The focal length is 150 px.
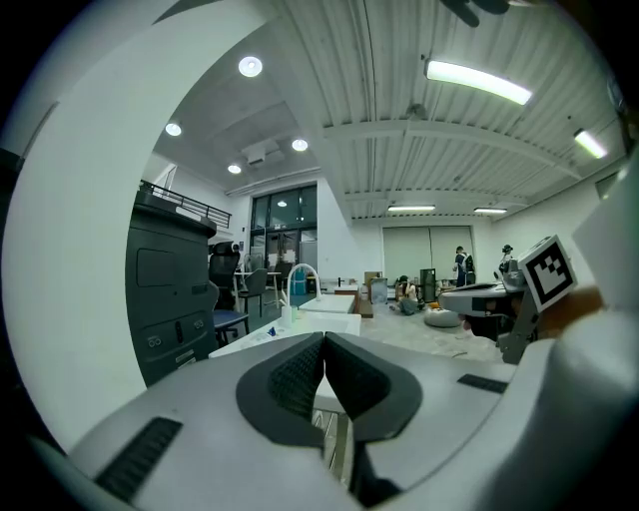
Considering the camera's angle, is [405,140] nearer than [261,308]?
Yes

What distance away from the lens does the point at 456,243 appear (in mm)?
4225

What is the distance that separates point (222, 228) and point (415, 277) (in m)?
7.97

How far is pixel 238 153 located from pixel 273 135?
1613mm

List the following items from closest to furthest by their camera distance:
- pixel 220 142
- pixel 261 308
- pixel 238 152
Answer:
1. pixel 261 308
2. pixel 220 142
3. pixel 238 152

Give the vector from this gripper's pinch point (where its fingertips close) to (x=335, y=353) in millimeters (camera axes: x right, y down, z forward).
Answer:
(2, 10, -20)

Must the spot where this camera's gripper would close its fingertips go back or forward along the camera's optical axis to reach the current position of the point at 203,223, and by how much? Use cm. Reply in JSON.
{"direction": "forward", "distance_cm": 43.7}

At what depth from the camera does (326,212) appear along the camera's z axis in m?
5.20

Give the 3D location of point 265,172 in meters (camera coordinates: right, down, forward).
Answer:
(-2.357, -3.613, 5.618)

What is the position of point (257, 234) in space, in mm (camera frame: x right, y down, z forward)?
(-2792, -1054, 6230)

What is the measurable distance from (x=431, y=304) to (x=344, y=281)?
2.70 metres

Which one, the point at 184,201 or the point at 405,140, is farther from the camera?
the point at 184,201

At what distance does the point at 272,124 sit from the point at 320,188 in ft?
8.89

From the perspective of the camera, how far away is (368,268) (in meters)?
4.79

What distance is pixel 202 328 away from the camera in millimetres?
555

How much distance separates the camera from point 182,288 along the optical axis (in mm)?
471

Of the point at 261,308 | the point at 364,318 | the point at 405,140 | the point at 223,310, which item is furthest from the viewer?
the point at 364,318

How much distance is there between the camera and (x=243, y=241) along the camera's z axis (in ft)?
19.94

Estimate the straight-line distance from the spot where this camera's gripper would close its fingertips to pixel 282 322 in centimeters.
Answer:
77.2

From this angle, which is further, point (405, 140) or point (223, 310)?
point (405, 140)

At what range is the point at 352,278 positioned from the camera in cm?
485.3

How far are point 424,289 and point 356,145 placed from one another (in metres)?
4.33

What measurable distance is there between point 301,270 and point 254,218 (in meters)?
3.69

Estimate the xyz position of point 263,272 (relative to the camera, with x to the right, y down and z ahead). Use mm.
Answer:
(-887, 224, 2208)

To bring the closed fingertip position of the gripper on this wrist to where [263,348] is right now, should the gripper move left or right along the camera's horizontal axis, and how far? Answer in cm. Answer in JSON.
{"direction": "left", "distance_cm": 4.2}

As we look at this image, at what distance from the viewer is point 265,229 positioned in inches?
240.74

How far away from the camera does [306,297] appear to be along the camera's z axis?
159.78 inches
